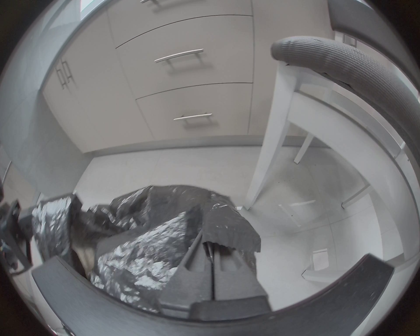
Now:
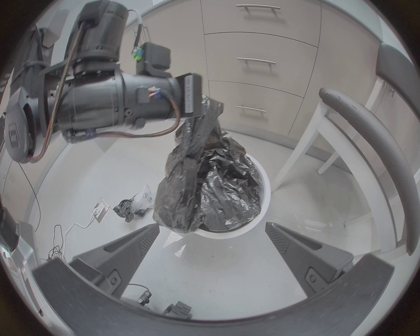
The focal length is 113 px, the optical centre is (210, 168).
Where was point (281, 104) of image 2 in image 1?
[227, 99]
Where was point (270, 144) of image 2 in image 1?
[231, 149]
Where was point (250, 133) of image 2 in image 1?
[205, 144]
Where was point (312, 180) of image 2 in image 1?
[292, 172]
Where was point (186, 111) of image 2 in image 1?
moved
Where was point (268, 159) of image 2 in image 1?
[233, 168]
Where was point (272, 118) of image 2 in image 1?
[223, 120]
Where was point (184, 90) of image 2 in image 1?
moved
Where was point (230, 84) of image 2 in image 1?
[159, 96]
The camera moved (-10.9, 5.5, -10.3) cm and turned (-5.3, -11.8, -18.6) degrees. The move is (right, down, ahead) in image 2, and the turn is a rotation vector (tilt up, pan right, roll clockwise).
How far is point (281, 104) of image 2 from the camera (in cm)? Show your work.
In image 1: (227, 99)
Lens distortion: too large to triangulate
Depth by eye ≈ 42.3 cm
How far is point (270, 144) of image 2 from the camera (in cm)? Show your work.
In image 1: (231, 149)
Lens distortion: too large to triangulate
Depth by eye ≈ 65.5 cm
